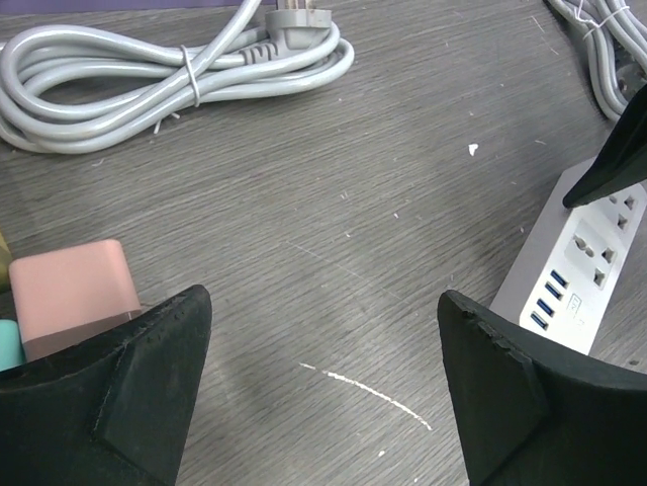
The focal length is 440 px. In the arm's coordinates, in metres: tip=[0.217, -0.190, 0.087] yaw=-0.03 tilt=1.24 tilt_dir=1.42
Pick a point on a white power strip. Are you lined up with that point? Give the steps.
White power strip: pixel (555, 293)
Going straight down, the gripper lands at: (272, 330)
Error right in the image ≈ 0.154 m
Error up in the image ≈ 0.026 m
Image right, in the arm's axes = (cos(yaw), sin(yaw)) = (cos(-0.03), sin(-0.03)) = (1.000, -0.030)
Image up, in the arm's axes = (-sin(yaw), cos(yaw)) = (0.030, 1.000)
Move = error right * image right + error up * image up = 0.154 * (1.000, -0.030) + 0.026 * (0.030, 1.000) = (0.155, 0.021) m
Target = tip + move = (0.217, -0.190) + (0.155, 0.021) = (0.372, -0.169) m
Length of the move = sqrt(0.155^2 + 0.021^2) = 0.156 m
Lined up (within 0.02 m)? 0.156 >= 0.02, so no
